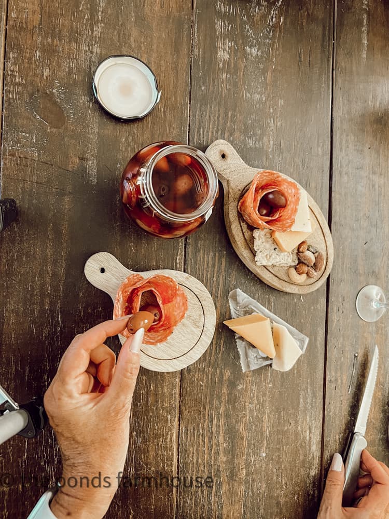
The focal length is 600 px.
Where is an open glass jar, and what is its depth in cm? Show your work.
Location: (169, 188)
Opposite edges: (120, 192), (218, 185)
Apparent size = sqrt((218 - 120)^2 + (192 - 185)^2) = 98 px
Real size: about 10.5 cm
Distance = focal length * real size / apparent size = 600 * 10.5 / 98 = 64.3 cm
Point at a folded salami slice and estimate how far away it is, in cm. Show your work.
Location: (164, 300)
Opposite edges: (119, 286), (182, 319)
Apparent size = sqrt((182 - 119)^2 + (319 - 286)^2) = 71 px
Real size: about 8.1 cm
Distance = focal length * real size / apparent size = 600 * 8.1 / 71 = 68.5 cm
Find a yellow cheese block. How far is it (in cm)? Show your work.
Location: (254, 331)
Opposite edges: (230, 319), (275, 349)
Apparent size = sqrt((275 - 230)^2 + (349 - 319)^2) = 54 px
Real size: about 6.6 cm
Distance = focal length * real size / apparent size = 600 * 6.6 / 54 = 73.3 cm
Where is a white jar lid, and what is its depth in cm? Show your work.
Location: (125, 87)
Opposite edges: (99, 64), (152, 109)
Apparent size = sqrt((152 - 99)^2 + (109 - 64)^2) = 70 px
Real size: about 8.3 cm
Distance = focal length * real size / apparent size = 600 * 8.3 / 70 = 71.1 cm
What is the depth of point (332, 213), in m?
0.803
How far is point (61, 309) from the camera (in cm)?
71.7
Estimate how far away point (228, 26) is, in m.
0.767
